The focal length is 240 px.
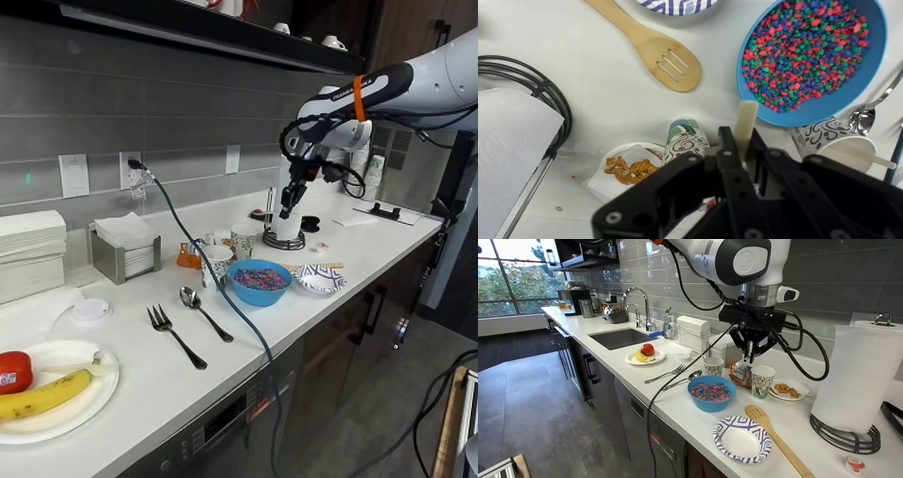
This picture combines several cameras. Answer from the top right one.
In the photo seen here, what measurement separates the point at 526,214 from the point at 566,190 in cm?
11.5

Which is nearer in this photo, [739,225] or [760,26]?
[739,225]

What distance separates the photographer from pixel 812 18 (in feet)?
0.92

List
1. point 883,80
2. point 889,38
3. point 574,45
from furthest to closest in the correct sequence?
point 883,80
point 889,38
point 574,45

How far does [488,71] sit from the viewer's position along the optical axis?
299 mm

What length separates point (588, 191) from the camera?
470 millimetres

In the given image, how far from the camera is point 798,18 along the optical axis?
28.2 centimetres

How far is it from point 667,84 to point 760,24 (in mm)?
146

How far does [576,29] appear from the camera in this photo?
308 mm

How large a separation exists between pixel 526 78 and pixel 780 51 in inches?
13.65

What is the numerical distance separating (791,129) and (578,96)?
0.32 m

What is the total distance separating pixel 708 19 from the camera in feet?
1.03

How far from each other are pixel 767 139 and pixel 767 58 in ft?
0.55

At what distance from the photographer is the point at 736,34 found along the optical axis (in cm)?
32.5

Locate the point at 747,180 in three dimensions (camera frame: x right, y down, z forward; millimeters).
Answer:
(22, 24, 97)

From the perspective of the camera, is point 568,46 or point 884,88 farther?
point 884,88

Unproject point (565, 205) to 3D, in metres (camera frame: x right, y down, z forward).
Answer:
(-0.253, 0.170, 0.487)

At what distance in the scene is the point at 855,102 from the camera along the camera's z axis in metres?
0.40

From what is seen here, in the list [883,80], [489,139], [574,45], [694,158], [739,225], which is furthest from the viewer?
[883,80]

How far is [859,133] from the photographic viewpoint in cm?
42.2

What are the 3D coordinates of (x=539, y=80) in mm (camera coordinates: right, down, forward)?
(-207, -55, 329)

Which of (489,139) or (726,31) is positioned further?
(726,31)

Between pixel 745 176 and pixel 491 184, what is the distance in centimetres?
24.7
